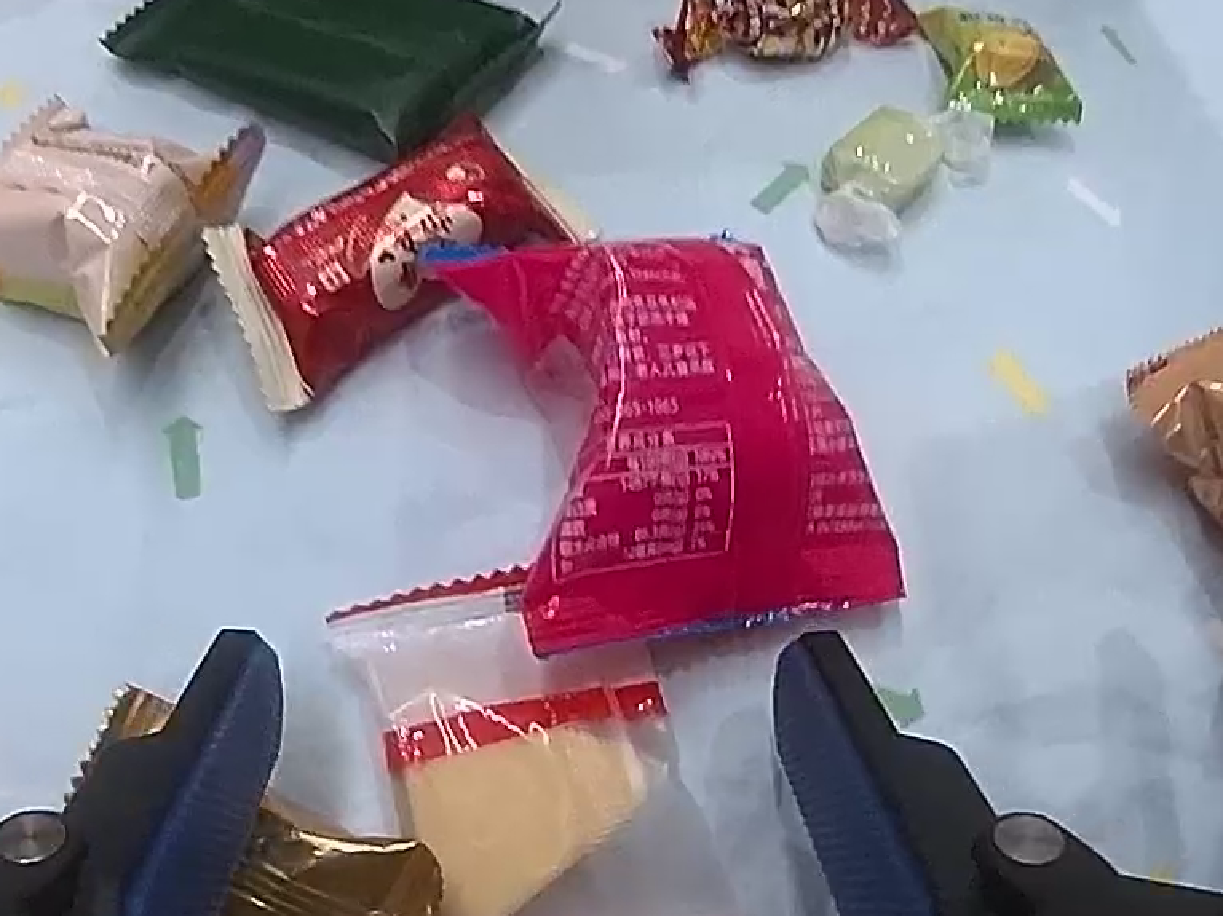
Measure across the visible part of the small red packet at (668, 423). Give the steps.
Real size ≈ 5.5 cm
Edge pixels: (623, 243), (720, 625)
Size in pixels = √((720 − 623)² + (625 − 243)²) = 394 px
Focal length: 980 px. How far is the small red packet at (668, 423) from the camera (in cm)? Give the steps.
Depth = focal length × real size ÷ size in pixels = 980 × 5.5 ÷ 394 = 13.7 cm
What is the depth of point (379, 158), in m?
0.18
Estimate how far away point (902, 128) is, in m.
0.18
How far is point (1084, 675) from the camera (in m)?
0.13
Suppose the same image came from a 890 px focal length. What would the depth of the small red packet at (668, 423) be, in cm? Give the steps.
Depth = focal length × real size ÷ size in pixels = 890 × 5.5 ÷ 394 = 12.4 cm
